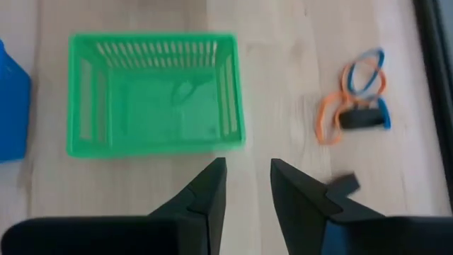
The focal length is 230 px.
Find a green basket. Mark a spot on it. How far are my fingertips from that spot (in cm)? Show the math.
Where the fingertips would meet: pixel (249, 168), depth ≈ 10.9 cm
Green basket: pixel (156, 95), depth ≈ 25.9 cm
Ahead = object depth - fingertip depth = 25.9 - 10.9 = 15.0 cm
Right of the fingertips ≈ -9.0 cm
Down from the fingertips ≈ -5.6 cm
Straight-line distance = √(ahead² + right² + down²) = √(15.0² + (-9.0)² + (-5.6)²) = 18.4 cm
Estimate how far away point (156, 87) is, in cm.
26.0
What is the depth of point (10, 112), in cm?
20.5
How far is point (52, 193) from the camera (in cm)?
23.2
